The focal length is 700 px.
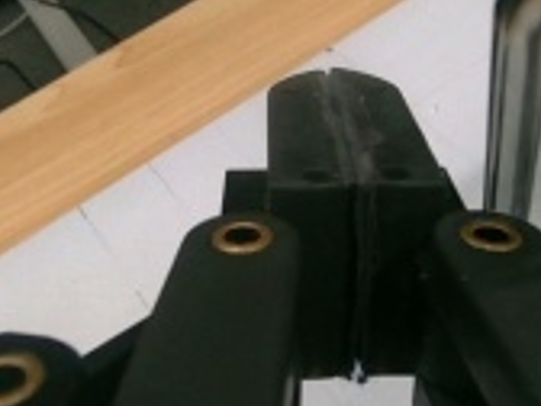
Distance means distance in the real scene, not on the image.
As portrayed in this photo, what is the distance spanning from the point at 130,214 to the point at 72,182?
0.176 ft

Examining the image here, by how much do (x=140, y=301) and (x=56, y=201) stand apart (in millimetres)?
81

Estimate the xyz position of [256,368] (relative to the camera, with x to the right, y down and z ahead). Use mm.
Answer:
(-1, 14, 61)

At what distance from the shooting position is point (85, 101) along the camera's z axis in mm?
333

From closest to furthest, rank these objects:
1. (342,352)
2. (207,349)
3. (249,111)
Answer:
(207,349), (342,352), (249,111)

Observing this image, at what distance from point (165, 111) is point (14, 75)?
121.8 cm

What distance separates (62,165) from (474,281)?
0.265m

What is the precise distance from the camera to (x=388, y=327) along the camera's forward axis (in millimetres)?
91

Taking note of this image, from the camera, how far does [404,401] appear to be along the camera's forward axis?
0.203m

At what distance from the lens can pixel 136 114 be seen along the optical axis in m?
0.321

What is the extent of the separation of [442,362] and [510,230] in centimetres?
1.8

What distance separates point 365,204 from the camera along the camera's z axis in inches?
3.44

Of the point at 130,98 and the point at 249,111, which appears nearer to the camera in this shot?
the point at 249,111

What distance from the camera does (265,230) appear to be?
81 mm

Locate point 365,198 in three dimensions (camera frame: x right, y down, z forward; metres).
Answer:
(0.012, -0.001, 0.087)

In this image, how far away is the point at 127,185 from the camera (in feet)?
0.891

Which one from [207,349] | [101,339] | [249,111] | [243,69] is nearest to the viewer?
[207,349]

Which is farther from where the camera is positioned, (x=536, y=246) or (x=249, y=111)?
(x=249, y=111)

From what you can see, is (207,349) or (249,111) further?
(249,111)

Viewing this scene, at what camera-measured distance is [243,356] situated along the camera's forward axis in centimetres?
6.2

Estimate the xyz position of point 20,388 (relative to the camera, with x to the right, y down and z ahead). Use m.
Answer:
(-0.022, 0.016, 0.063)

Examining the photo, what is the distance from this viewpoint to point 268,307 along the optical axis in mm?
69
